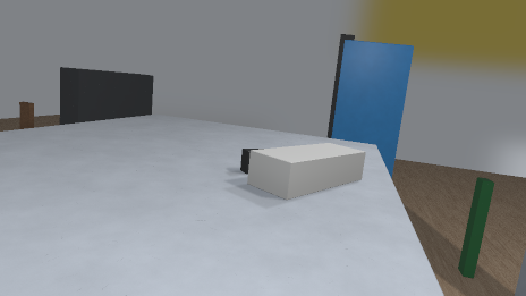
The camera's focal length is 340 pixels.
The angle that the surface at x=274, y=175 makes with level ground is 90 degrees.
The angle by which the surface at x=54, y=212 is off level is 0 degrees.
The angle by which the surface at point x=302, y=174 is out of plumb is 0 degrees.
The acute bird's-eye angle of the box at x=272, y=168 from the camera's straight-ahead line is 45 degrees.
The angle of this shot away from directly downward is 79 degrees.
